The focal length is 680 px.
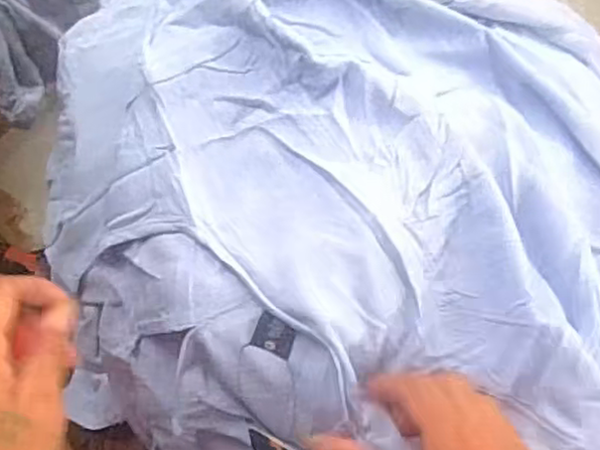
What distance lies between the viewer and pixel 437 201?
452mm

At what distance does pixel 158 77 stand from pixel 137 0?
98mm

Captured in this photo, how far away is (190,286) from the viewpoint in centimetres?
42.8

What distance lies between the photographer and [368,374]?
439 millimetres

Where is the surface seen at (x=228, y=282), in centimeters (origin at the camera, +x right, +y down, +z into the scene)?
(-4.7, 3.6, 42.5)

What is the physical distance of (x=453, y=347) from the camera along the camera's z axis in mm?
445

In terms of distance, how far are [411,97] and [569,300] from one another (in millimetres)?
162

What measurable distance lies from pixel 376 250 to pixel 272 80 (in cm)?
13.9

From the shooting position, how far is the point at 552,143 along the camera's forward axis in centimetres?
49.1

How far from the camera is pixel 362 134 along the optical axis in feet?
1.506

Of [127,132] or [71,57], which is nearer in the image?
[127,132]

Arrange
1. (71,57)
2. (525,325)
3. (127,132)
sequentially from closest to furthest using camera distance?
(525,325) → (127,132) → (71,57)

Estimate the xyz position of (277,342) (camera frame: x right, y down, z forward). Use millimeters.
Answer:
(-16, 72, 422)

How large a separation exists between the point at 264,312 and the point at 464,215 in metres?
0.145

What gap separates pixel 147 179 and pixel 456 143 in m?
0.209

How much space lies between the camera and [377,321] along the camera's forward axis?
1.429 feet

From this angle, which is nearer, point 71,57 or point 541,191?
point 541,191

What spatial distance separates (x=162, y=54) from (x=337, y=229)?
7.06 inches

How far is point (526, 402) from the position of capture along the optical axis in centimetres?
44.0

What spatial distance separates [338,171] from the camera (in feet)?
1.467

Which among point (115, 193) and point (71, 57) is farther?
point (71, 57)

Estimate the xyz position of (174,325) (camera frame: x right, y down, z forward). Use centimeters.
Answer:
(-8.4, 6.5, 43.4)

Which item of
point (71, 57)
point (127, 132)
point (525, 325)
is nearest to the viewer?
point (525, 325)
